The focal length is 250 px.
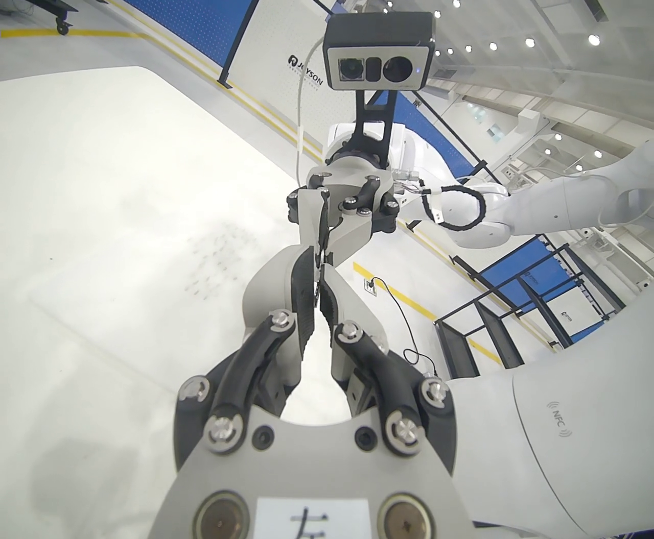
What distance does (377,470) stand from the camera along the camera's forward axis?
0.177 ft

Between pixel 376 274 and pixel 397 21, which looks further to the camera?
pixel 376 274

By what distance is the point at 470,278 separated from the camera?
3.935 metres

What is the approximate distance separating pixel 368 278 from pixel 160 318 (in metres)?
1.848

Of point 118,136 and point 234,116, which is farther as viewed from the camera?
point 234,116

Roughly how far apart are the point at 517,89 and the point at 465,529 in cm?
678.0

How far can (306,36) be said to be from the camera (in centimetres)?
215.4

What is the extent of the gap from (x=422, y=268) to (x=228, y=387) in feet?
10.390

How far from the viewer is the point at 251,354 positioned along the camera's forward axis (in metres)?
0.079

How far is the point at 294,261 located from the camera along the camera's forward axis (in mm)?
122

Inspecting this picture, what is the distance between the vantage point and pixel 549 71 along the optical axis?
3.887m

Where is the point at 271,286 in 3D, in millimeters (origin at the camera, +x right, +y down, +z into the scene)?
(-20, 7, 106)

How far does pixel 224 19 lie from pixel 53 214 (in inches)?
118.68

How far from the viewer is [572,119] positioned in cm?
360.6

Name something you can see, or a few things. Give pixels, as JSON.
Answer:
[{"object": "key", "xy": [320, 273]}]

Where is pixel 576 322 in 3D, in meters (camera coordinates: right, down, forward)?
(3.966, 0.811, 3.473)

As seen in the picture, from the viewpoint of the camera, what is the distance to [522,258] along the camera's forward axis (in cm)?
338.6

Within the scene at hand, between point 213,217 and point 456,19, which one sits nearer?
point 213,217
